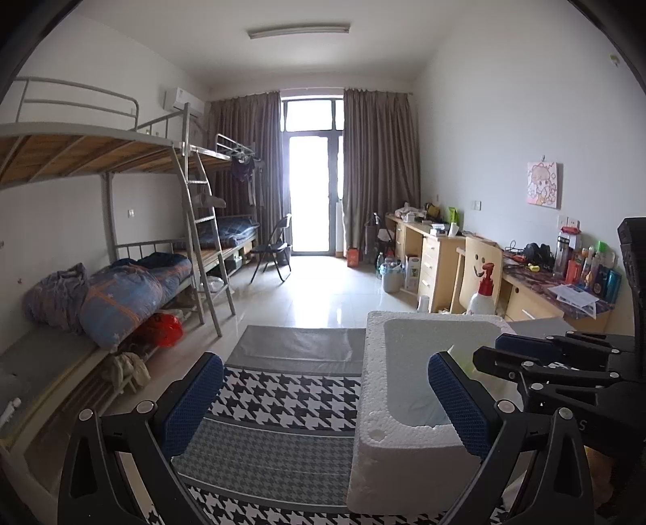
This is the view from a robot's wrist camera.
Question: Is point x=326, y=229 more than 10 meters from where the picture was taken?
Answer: nope

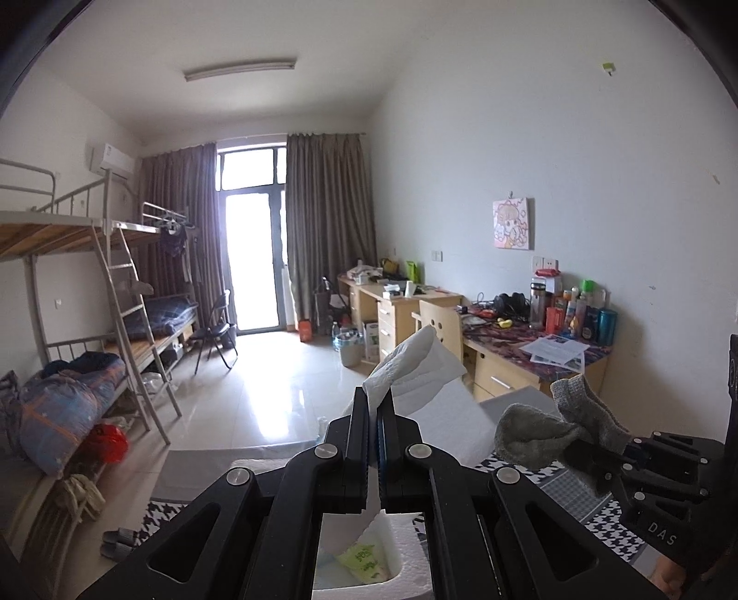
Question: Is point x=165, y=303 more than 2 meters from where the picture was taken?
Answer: yep

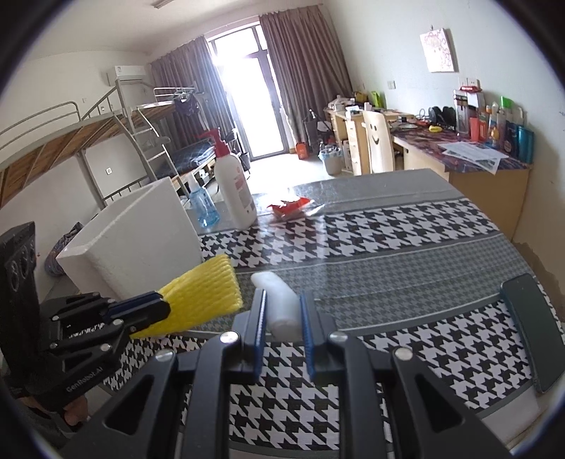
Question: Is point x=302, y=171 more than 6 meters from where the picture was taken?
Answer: nope

